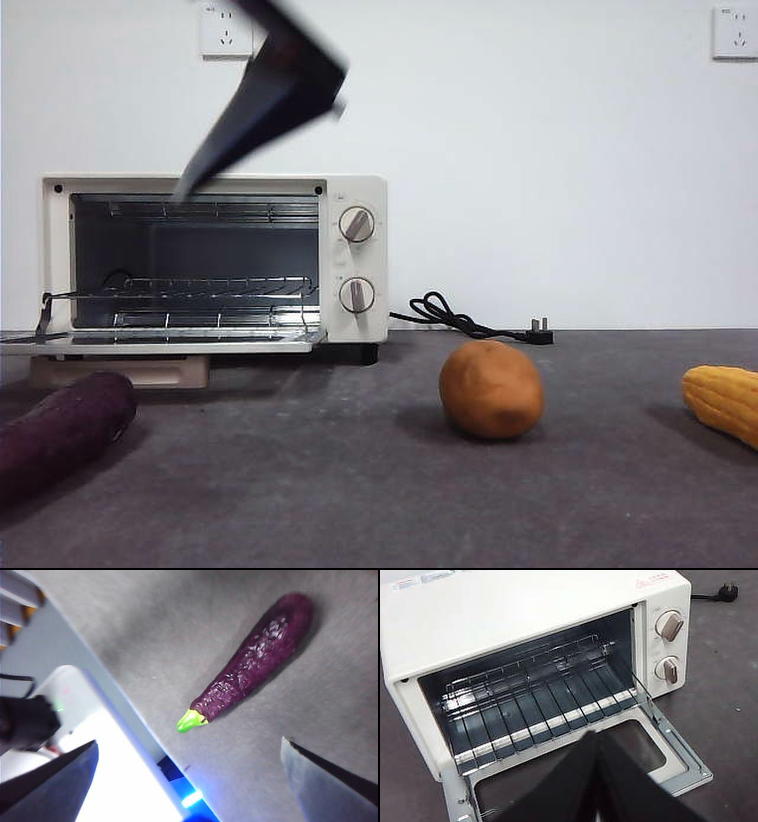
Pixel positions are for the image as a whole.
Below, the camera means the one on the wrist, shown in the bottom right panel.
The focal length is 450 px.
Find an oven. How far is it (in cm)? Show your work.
Position in the image: (519, 584)
Edge pixels: (395, 704), (686, 653)
Size in the image = √((686 - 395)² + (704 - 653)²) = 295 px
Physical size ≈ 36.1 cm
Depth = focal length · physical size / size in the image = 450 · 36.1 / 295 = 55.1 cm
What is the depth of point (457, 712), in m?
0.633
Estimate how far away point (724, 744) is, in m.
0.606
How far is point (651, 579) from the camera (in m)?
0.549
